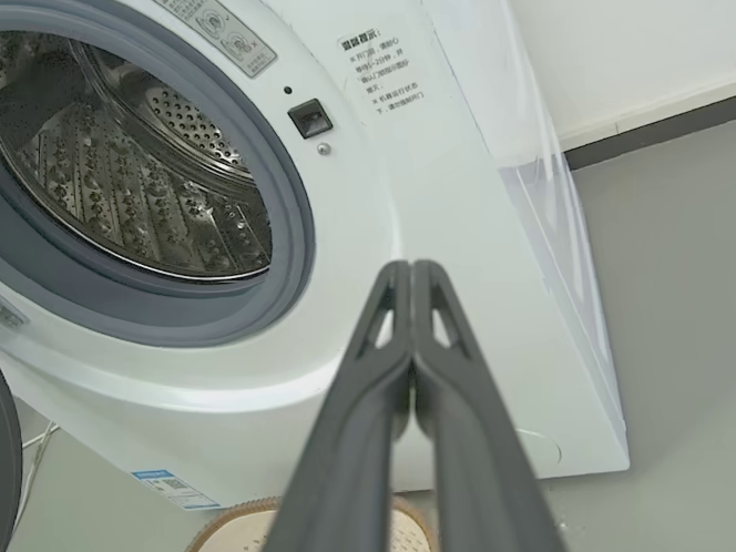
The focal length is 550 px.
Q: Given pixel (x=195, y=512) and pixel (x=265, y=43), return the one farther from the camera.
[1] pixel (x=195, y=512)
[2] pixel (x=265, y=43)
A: [1]
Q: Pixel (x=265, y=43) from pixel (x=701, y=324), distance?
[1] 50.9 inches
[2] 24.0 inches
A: [2]
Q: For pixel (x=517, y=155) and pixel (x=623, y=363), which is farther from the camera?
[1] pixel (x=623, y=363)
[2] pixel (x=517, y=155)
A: [1]
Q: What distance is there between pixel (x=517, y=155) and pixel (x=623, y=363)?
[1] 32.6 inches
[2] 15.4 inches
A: [2]
